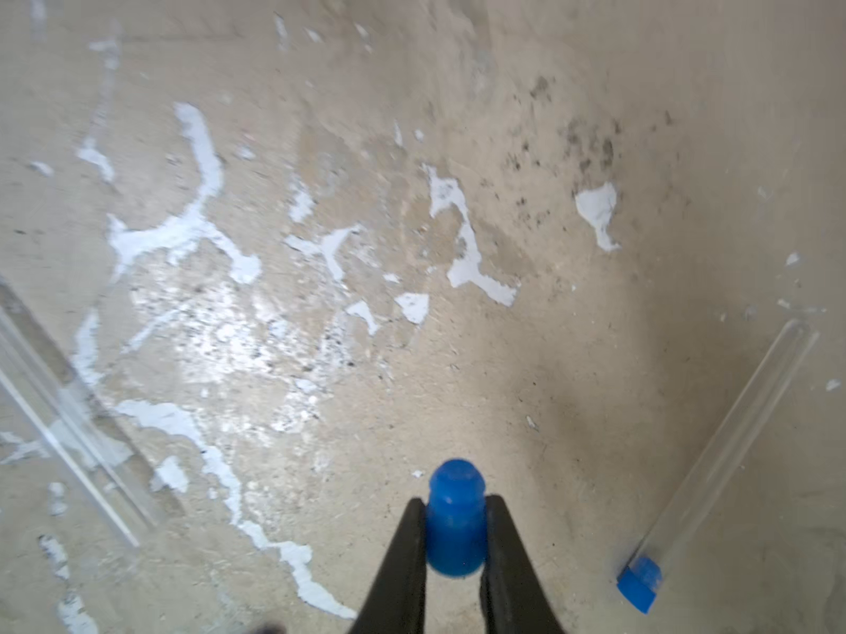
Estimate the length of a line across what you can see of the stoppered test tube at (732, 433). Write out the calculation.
Actual span ≈ 16.3 cm
Edges: (628, 600), (803, 321)
Span in pixels = √((803 − 628)² + (600 − 321)²) = 329 px
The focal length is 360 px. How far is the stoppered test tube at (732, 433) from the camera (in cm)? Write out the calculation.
Distance = focal length × actual span / span in pixels = 360 × 16.3 / 329 = 17.8 cm
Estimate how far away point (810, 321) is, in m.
0.190
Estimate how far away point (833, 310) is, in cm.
19.1
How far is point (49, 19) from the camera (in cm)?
13.6
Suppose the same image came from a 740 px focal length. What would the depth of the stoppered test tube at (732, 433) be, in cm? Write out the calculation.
Distance = focal length × actual span / span in pixels = 740 × 16.3 / 329 = 36.7 cm
